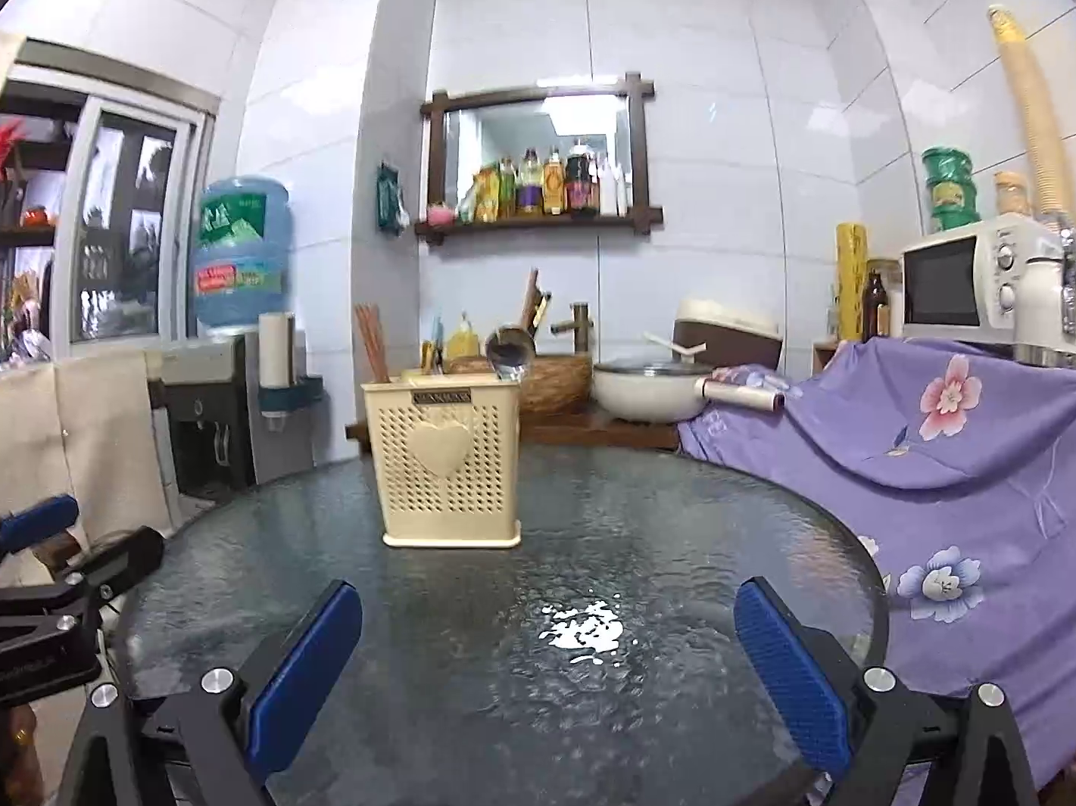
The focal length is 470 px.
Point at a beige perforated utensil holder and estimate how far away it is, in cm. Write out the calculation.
Location: (443, 434)
Edges: (374, 461), (516, 461)
Size in the image = 516 - 374 = 142 px
Real size ~ 13.3 cm
Distance from the camera = focal length * real size / size in the image = 470 * 13.3 / 142 = 44.0 cm
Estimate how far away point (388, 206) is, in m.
1.131
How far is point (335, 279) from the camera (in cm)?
108.3
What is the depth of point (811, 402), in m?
0.878
